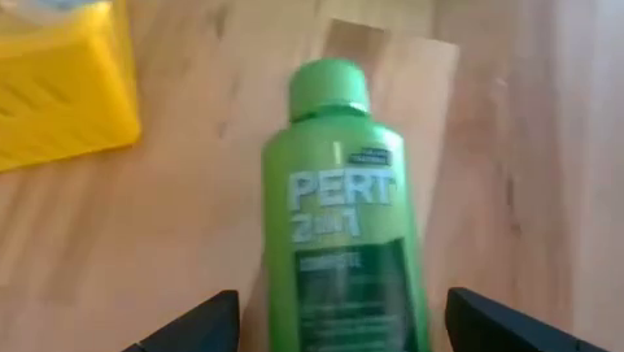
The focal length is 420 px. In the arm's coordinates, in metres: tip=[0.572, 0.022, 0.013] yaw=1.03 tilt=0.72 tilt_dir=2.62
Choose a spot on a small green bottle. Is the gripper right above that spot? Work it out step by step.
Small green bottle: pixel (349, 257)
Going straight down, the gripper lands at: (350, 302)
Error right in the image: about -0.003 m
Error up in the image: about 0.004 m
Image right, in the arm's axes = (cos(yaw), sin(yaw)) = (cos(1.03), sin(1.03)) = (0.515, 0.857)
Image up, in the arm's axes = (-sin(yaw), cos(yaw)) = (-0.857, 0.515)
Move = error right * image right + error up * image up = -0.003 * (0.515, 0.857) + 0.004 * (-0.857, 0.515) = (-0.005, -0.001) m
Goal = tip + move = (0.572, 0.022) + (-0.005, -0.001) = (0.567, 0.021) m
Length of the move = sqrt((-0.005)^2 + (-0.001)^2) = 0.005 m
Lined up (within 0.02 m)? 0.005 < 0.02, so yes
